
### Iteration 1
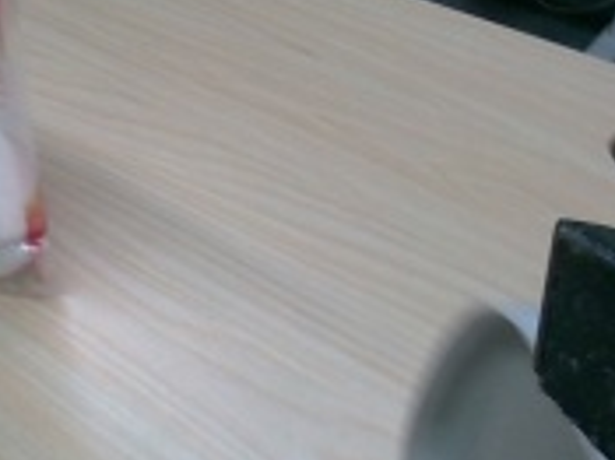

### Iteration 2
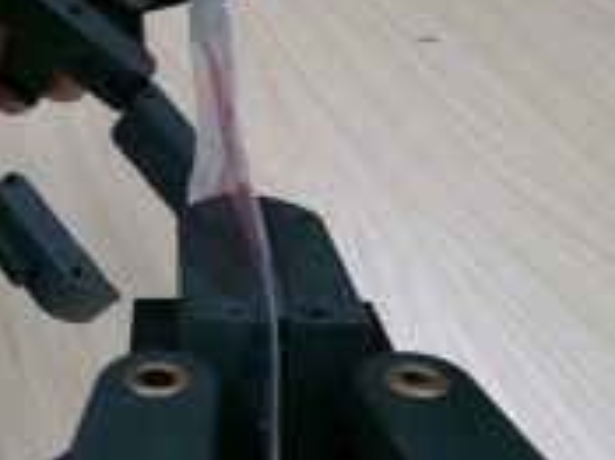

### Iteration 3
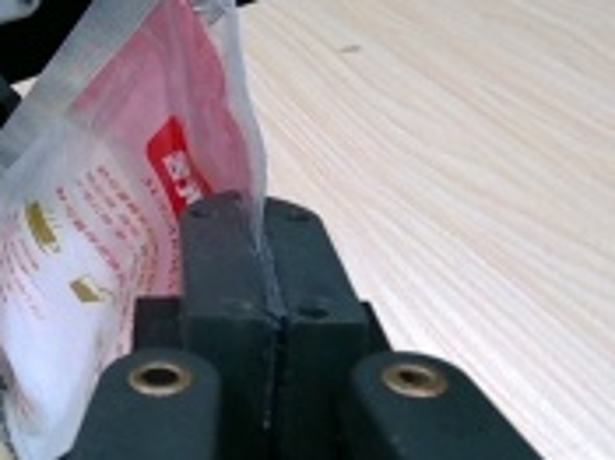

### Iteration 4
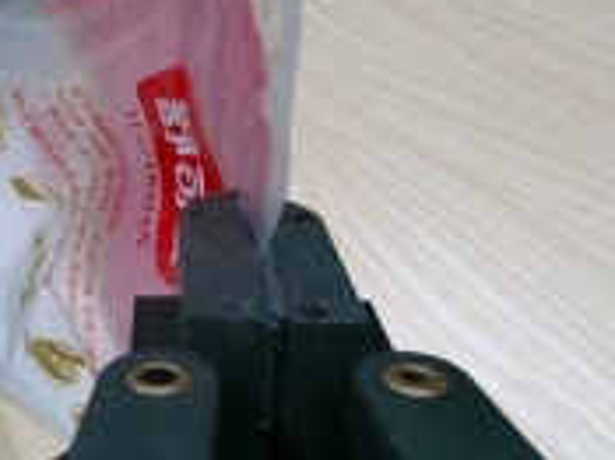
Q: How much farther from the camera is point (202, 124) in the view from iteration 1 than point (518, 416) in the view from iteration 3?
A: 4.1 inches.
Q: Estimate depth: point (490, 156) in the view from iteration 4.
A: 16.2 inches.
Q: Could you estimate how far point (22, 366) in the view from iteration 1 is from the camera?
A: 12.5 inches.
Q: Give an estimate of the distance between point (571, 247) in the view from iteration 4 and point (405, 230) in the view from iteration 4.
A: 2.8 inches.
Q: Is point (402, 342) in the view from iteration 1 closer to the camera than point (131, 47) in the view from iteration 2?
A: Nope.
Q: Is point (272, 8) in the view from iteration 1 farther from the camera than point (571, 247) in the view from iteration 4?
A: Yep.
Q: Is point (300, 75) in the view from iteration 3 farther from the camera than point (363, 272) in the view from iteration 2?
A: Yep.
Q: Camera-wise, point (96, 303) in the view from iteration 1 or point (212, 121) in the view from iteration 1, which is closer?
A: Point (96, 303) in the view from iteration 1.
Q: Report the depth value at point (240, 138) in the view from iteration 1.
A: 17.3 inches.
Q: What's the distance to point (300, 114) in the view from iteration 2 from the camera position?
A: 18.4 inches.
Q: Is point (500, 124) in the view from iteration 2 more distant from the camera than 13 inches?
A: Yep.
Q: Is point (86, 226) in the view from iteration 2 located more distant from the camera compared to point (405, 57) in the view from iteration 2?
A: Nope.
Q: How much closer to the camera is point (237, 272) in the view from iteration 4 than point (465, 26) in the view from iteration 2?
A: 17.8 inches.
